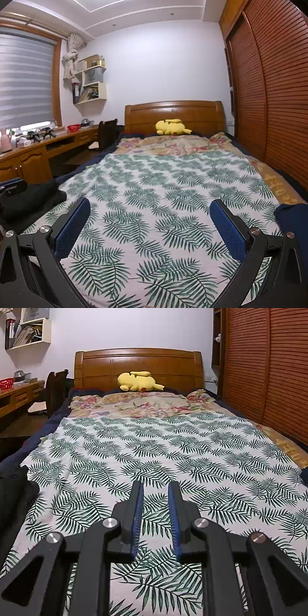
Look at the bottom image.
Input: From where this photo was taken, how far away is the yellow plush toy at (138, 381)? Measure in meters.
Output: 1.793 meters
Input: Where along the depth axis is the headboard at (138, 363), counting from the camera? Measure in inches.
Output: 75.9 inches
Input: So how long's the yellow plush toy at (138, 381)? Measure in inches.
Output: 15.4 inches
